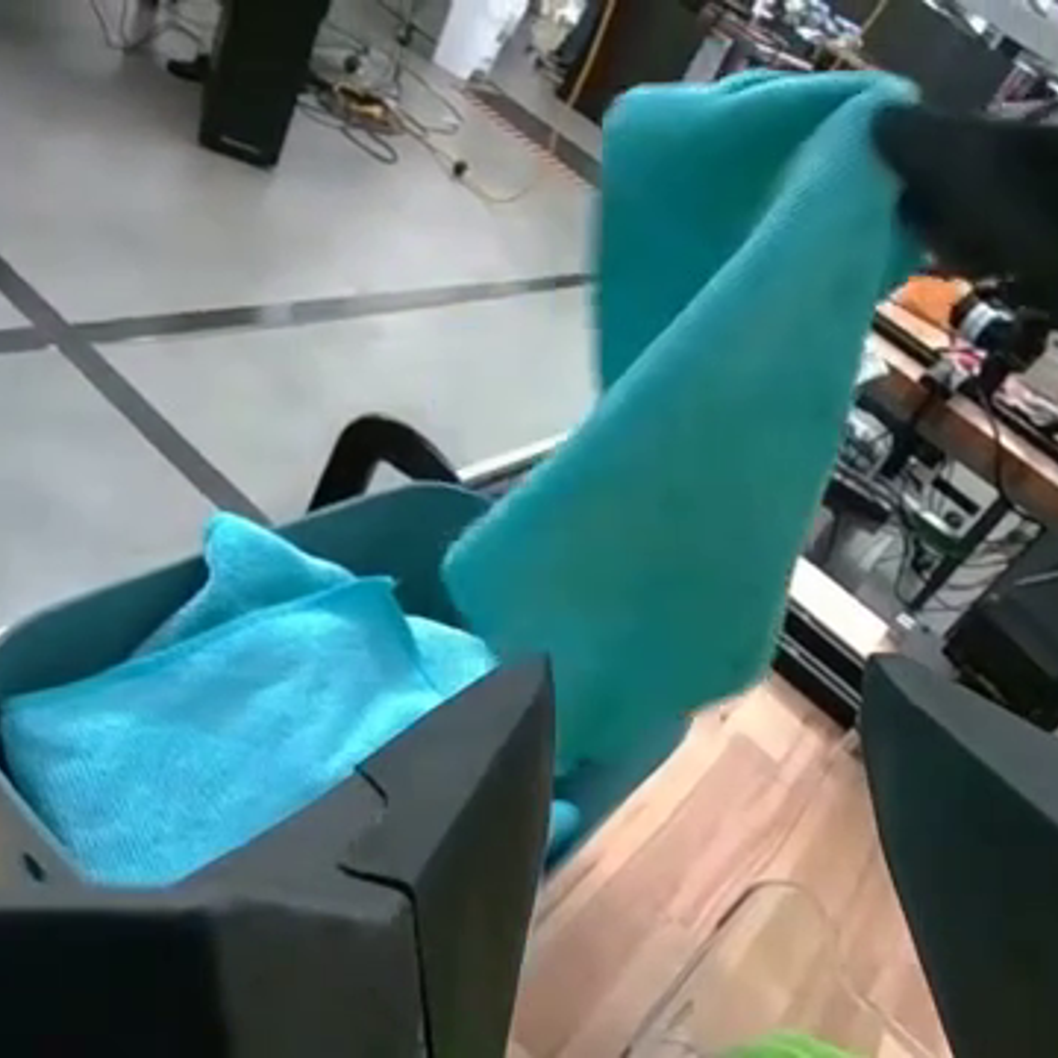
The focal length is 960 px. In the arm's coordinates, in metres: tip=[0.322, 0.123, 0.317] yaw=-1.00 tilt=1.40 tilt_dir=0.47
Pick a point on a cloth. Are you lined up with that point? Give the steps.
Cloth: pixel (186, 747)
Going straight down, the gripper lands: below the picture
Gap right in the picture ≈ -0.074 m
Gap up in the picture ≈ 0.168 m
Picture right, in the arm's axes = (cos(yaw), sin(yaw)) = (cos(-1.00), sin(-1.00)) = (0.540, -0.841)
Picture up, in the arm's axes = (-sin(yaw), cos(yaw)) = (0.841, 0.540)
Move = gap right · picture right + gap up · picture up = -0.074 · (0.540, -0.841) + 0.168 · (0.841, 0.540) = (0.101, 0.153) m
Goal = tip + move = (0.322, 0.123) + (0.101, 0.153) = (0.423, 0.276) m
Distance to move = √(0.101² + 0.153²) = 0.183 m
Lined up (within 0.02 m)? 0.183 ≥ 0.02, so no
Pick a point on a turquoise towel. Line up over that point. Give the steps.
Turquoise towel: pixel (700, 327)
Going straight down, the gripper lands: below the picture
Gap right in the picture ≈ 0.016 m
Gap up in the picture ≈ 0.175 m
Picture right, in the arm's axes = (cos(yaw), sin(yaw)) = (cos(-1.00), sin(-1.00)) = (0.540, -0.841)
Picture up, in the arm's axes = (-sin(yaw), cos(yaw)) = (0.841, 0.540)
Move = gap right · picture right + gap up · picture up = 0.016 · (0.540, -0.841) + 0.175 · (0.841, 0.540) = (0.156, 0.081) m
Goal = tip + move = (0.322, 0.123) + (0.156, 0.081) = (0.478, 0.204) m
Distance to move = √(0.156² + 0.081²) = 0.176 m
Lined up before moving (within 0.02 m)? 0.176 ≥ 0.02, so no
